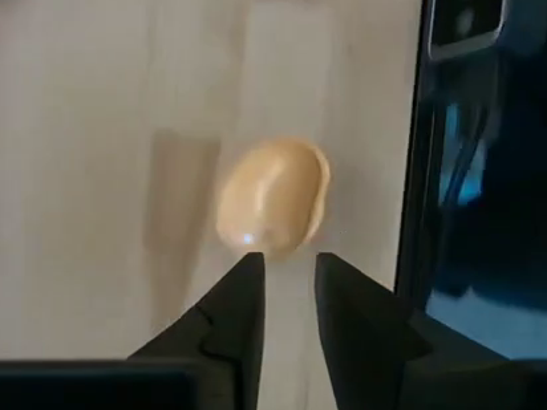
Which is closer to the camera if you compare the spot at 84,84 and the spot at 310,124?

The spot at 84,84.

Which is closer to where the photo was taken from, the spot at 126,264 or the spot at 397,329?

The spot at 397,329.

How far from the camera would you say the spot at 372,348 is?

Roughly 6.8 centimetres.

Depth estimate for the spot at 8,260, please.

Roughly 16.9 centimetres.

